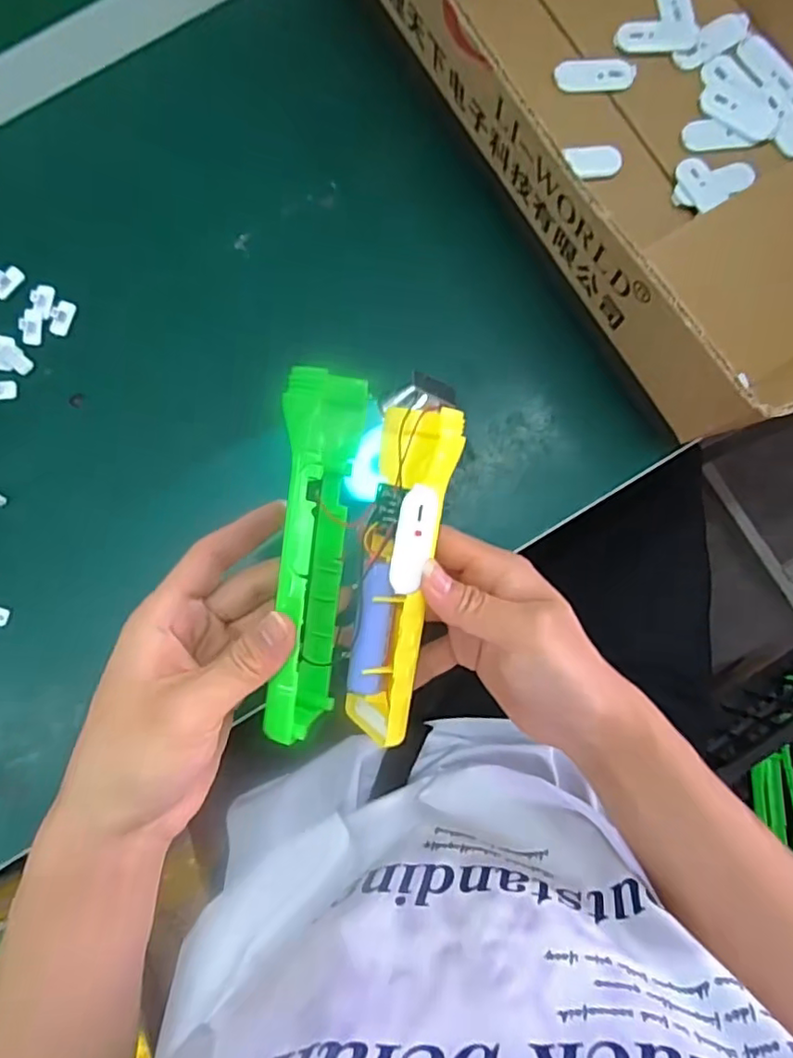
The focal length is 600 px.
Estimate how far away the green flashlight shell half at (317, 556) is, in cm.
27.0
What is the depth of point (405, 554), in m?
0.270
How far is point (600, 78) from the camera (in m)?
0.366
